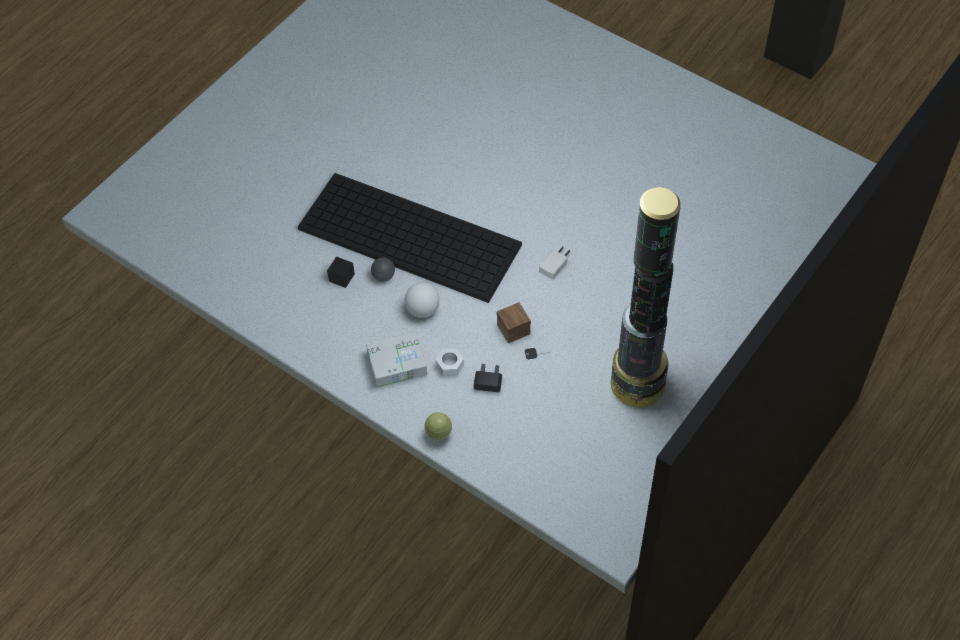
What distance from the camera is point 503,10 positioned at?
271.0 centimetres

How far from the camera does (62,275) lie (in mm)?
3262

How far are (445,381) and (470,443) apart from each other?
0.119 m

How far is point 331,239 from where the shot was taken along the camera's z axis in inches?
94.45

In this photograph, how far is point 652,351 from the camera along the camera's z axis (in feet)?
6.898

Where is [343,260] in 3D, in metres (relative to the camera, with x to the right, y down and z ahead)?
(-0.224, -0.098, 2.349)

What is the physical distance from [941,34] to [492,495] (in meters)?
2.127

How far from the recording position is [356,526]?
289.5 centimetres

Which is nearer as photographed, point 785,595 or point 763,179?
point 763,179

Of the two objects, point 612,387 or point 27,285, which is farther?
point 27,285

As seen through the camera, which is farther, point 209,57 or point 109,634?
point 209,57

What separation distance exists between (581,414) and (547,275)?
0.873ft

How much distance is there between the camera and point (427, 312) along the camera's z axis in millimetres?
2288

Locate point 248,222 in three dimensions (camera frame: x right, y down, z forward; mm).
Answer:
(-395, -166, 2438)

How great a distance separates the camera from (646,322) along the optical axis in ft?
6.691

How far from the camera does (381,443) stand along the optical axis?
9.847 ft

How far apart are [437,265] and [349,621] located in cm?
82.0
